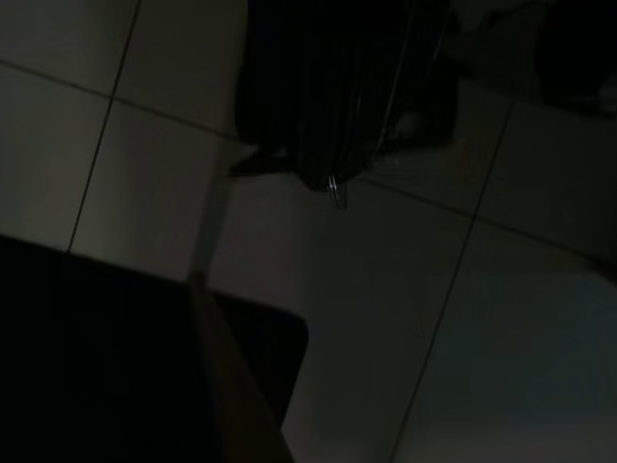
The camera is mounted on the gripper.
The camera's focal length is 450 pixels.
The image puts the surface at x=57, y=82 at a depth of 25 inches.
Measured from the camera, the surface at x=243, y=212 is 28 inches away.
The image puts the surface at x=462, y=202 at a depth of 30 inches.
The 3D distance between the surface at x=57, y=82 and the surface at x=120, y=22 comes to 5 inches.
Measured from the camera, the surface at x=129, y=123 is 26 inches away.
